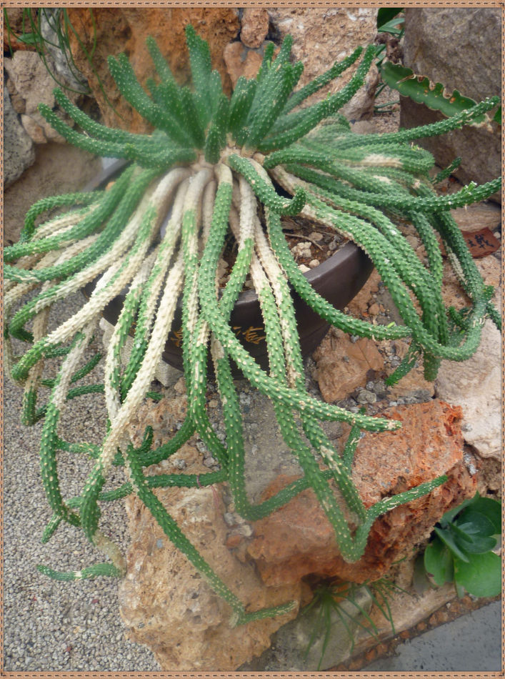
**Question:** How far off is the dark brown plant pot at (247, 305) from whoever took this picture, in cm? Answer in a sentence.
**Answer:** In camera coordinates, the dark brown plant pot at (247, 305) has a depth of 62.7 cm.

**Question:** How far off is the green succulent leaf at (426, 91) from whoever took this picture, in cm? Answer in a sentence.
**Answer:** In camera coordinates, the green succulent leaf at (426, 91) has a depth of 88.3 cm.

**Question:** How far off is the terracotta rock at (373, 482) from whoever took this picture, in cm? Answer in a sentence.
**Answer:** In camera coordinates, the terracotta rock at (373, 482) has a depth of 72.0 cm.

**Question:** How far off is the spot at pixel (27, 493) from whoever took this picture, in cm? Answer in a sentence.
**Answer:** In camera coordinates, the spot at pixel (27, 493) has a depth of 94.1 cm.

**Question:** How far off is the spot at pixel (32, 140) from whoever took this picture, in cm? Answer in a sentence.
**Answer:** In camera coordinates, the spot at pixel (32, 140) has a depth of 100.9 cm.

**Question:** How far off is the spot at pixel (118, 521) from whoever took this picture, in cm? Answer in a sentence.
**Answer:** In camera coordinates, the spot at pixel (118, 521) has a depth of 91.2 cm.

